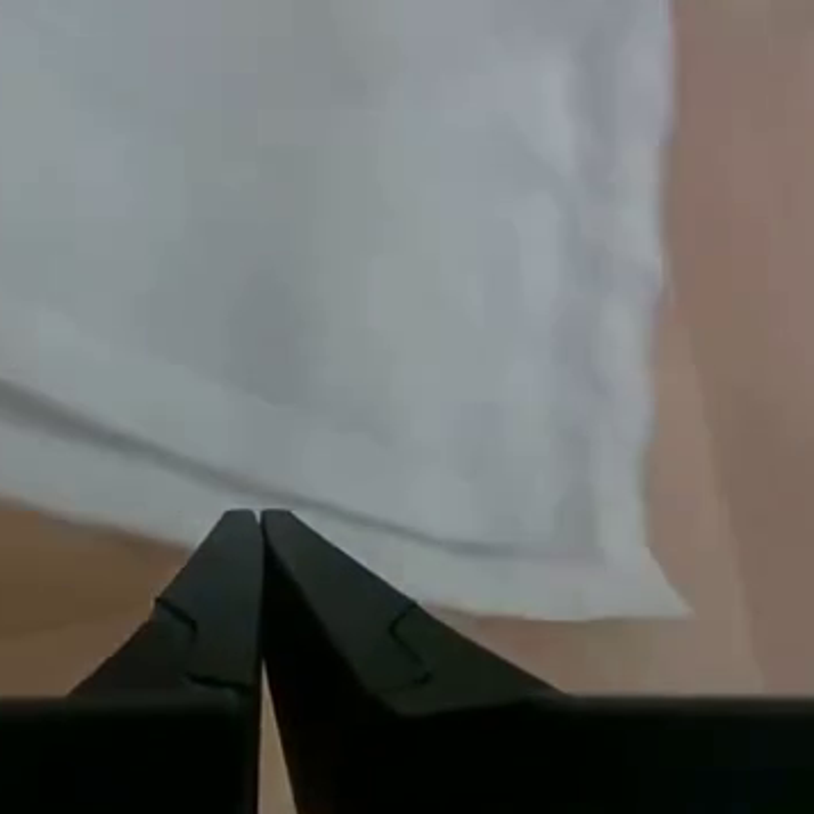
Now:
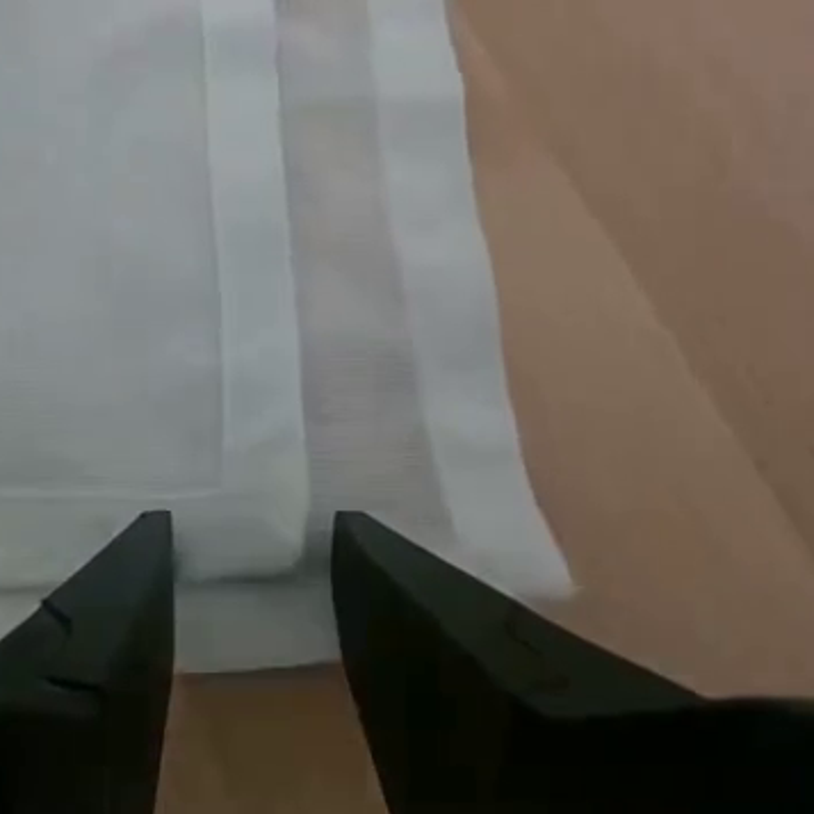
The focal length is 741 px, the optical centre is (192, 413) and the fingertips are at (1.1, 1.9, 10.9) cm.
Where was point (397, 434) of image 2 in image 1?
[572, 482]
